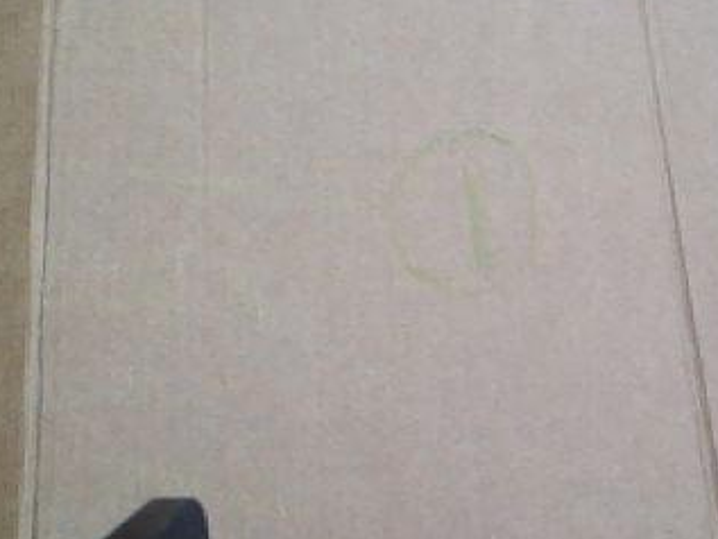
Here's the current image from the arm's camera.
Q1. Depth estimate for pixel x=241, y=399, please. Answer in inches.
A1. Somewhere near 12.5 inches.

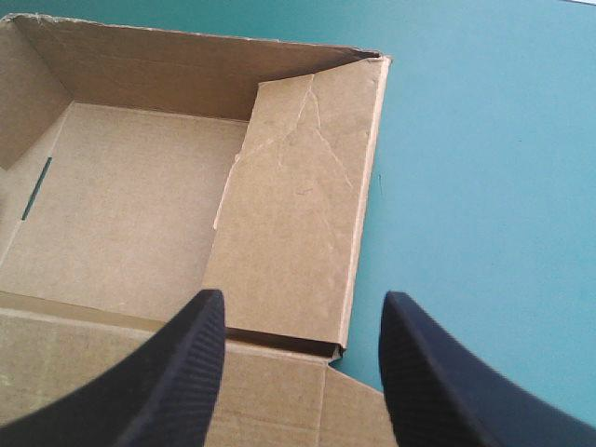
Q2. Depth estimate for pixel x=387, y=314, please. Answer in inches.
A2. Somewhere near 4.4 inches.

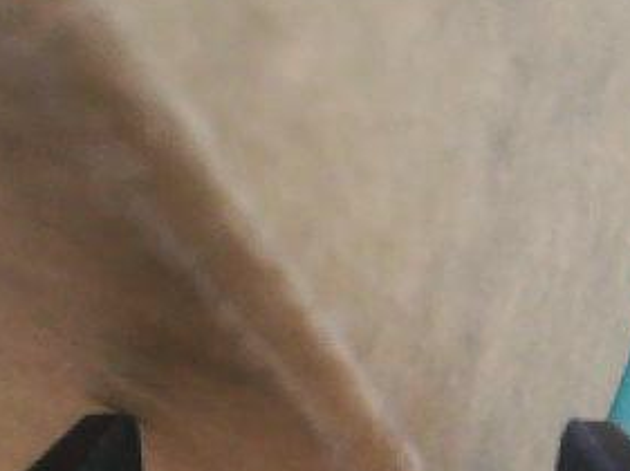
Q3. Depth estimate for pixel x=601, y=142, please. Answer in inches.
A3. Somewhere near 5.6 inches.

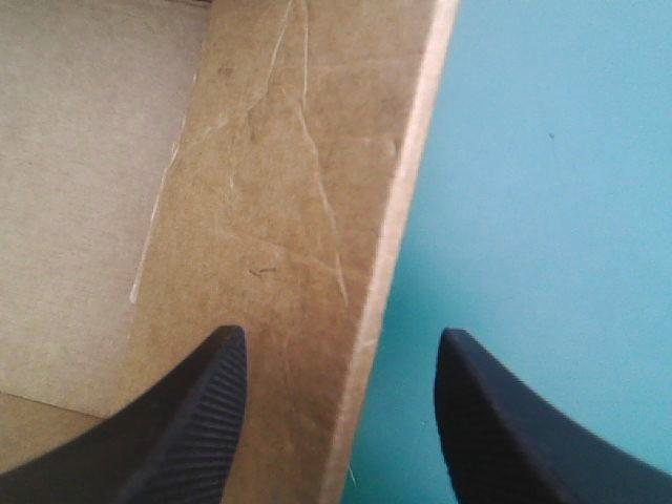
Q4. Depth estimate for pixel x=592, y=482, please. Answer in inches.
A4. Somewhere near 2.5 inches.

